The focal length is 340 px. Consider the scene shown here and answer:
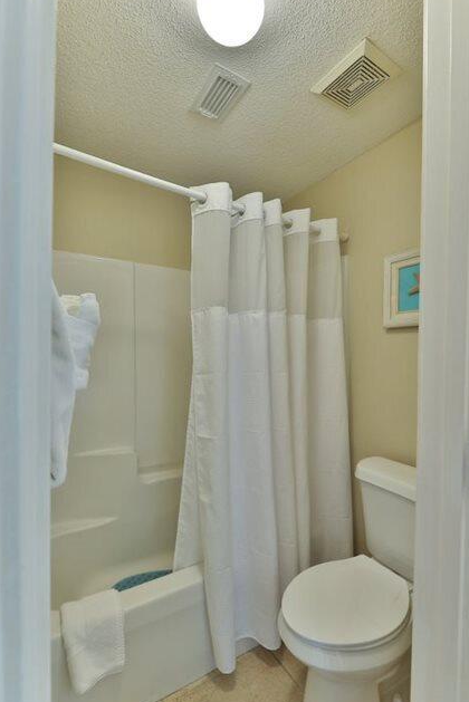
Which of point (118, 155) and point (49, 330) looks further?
point (118, 155)

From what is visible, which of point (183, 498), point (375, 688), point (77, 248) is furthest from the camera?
point (77, 248)

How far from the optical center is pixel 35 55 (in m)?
0.35

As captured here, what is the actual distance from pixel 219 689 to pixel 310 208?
2.17 metres

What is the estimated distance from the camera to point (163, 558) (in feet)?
5.59

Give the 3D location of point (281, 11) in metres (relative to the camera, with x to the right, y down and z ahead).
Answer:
(0.13, -0.93, 0.96)

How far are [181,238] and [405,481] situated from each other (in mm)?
1641

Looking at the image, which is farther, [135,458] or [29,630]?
[135,458]

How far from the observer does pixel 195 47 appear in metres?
1.06

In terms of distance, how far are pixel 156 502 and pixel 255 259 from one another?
1.31 meters

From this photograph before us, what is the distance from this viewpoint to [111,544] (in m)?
1.60

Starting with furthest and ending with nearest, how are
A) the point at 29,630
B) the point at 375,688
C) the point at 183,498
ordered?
the point at 183,498, the point at 375,688, the point at 29,630

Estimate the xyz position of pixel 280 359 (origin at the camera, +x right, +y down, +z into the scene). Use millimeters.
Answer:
(197, 41, 1411)

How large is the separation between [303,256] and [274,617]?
1515 mm

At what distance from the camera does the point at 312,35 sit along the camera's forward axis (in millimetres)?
1021

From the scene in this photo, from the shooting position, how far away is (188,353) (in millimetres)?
1907

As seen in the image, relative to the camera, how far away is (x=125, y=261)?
1777mm

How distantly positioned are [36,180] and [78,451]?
59.5 inches

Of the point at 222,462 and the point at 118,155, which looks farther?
the point at 118,155

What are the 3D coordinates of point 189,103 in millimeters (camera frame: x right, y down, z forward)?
(-162, -899, 1271)

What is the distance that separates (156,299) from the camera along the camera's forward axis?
184cm

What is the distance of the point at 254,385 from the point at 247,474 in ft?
1.23

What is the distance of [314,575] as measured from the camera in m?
1.17
